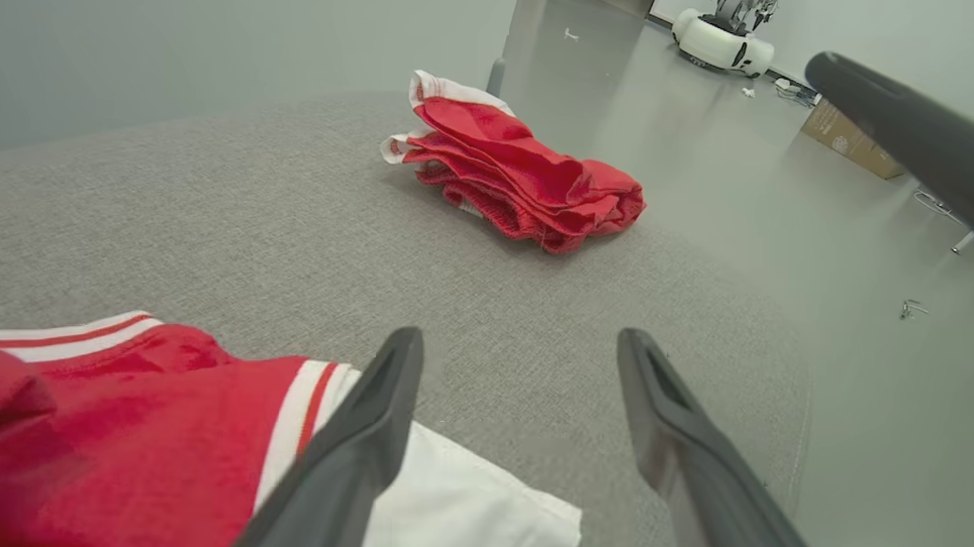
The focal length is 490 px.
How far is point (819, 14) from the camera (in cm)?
327.5
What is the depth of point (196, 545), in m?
0.14
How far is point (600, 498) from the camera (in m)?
0.22
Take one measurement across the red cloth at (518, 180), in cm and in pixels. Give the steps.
Physical size ≈ 15.2 cm
Edges: (428, 133), (617, 231)
Size in pixels = √((617 - 428)² + (231 - 133)²) = 213 px
